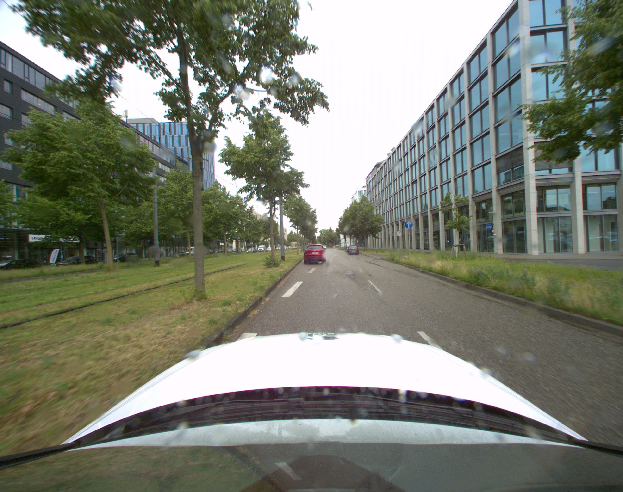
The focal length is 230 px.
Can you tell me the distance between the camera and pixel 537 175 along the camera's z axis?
21905 millimetres

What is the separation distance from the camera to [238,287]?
25.1 feet

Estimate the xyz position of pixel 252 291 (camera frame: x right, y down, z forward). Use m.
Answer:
(-1.88, 1.37, 6.87)

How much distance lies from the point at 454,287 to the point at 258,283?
6.76 m

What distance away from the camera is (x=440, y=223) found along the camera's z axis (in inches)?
1484

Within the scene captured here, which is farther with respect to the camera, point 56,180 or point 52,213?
point 52,213

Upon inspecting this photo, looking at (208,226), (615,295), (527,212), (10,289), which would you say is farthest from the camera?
(208,226)

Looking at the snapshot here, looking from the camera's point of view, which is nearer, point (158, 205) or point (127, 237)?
point (158, 205)

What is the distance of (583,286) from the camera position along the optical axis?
6.26m

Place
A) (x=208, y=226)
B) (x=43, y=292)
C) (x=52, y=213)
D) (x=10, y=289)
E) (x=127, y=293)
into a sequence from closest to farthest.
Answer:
(x=127, y=293)
(x=43, y=292)
(x=10, y=289)
(x=52, y=213)
(x=208, y=226)

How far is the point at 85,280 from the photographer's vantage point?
1168cm

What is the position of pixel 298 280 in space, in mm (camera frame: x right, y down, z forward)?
(-753, 1543, 10134)

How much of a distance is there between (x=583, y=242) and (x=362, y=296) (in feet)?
90.0

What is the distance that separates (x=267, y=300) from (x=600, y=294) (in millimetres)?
7139

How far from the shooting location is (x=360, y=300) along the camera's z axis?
20.8ft

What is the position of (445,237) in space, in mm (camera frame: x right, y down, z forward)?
(20774, -1185, 37427)

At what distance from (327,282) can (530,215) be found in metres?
23.8

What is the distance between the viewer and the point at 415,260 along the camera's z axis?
589 inches

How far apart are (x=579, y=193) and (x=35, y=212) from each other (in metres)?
51.3

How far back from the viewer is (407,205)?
52.5 meters

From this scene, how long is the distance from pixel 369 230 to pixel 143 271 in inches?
1457

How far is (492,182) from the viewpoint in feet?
86.1

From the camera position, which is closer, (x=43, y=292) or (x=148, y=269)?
(x=43, y=292)
